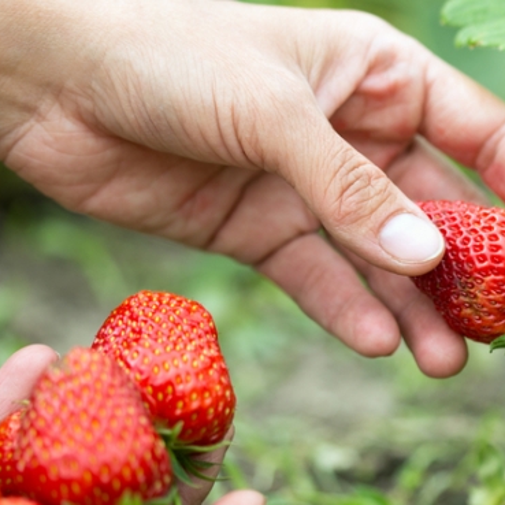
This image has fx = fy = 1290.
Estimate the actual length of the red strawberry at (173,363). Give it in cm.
4.7 cm
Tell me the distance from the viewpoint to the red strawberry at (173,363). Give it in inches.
14.0 in
